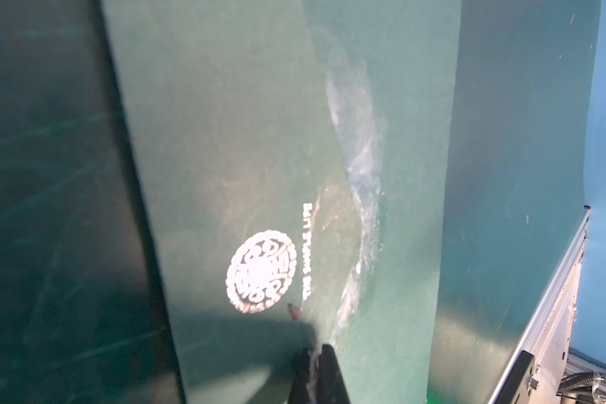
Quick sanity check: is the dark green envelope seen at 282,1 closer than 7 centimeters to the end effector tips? no
